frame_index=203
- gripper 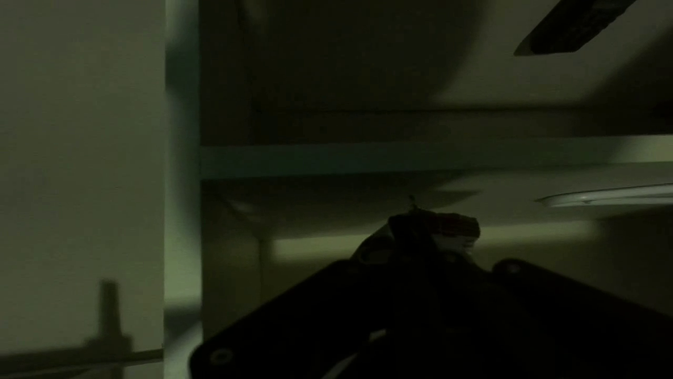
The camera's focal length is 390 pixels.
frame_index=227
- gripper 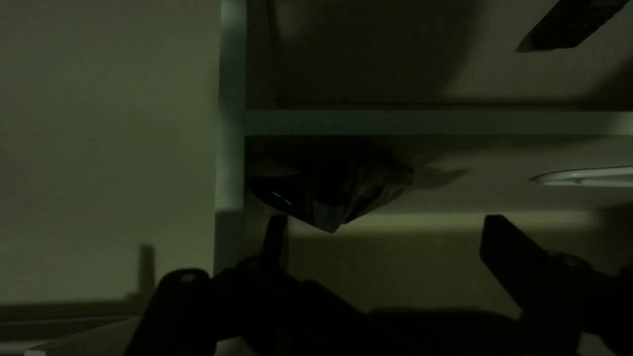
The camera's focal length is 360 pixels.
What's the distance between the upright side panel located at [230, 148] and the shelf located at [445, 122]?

10.5 cm.

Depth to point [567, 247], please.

56.8 cm.

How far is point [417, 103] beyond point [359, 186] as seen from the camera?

41.2 cm.

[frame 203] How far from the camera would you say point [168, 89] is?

15.1 cm.

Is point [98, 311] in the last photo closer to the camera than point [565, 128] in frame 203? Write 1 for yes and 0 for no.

1

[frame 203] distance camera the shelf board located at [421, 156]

15.9 cm.

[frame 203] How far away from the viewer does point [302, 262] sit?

50.6 cm.

